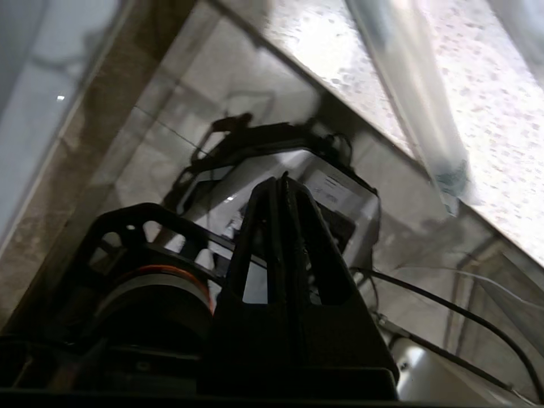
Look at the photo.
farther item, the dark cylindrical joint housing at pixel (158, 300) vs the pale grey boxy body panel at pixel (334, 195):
The pale grey boxy body panel
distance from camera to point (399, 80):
22.2 cm
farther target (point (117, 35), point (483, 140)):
Point (117, 35)
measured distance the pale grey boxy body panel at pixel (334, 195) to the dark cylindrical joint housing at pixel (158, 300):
76.2 cm
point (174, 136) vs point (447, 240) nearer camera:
Point (174, 136)
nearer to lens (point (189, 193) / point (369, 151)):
Point (189, 193)
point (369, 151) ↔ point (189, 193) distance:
58.6 cm
